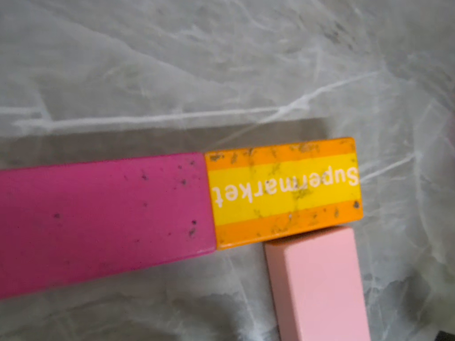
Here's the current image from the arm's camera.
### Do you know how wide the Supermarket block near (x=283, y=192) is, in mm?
It measures about 27 mm.

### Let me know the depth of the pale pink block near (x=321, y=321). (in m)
Looks like 0.102 m.

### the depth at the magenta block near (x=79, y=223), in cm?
7.6 cm.

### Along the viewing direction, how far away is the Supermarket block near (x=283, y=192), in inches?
Somewhere near 3.8 in.

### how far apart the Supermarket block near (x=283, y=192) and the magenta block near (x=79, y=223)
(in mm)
roughly 60 mm

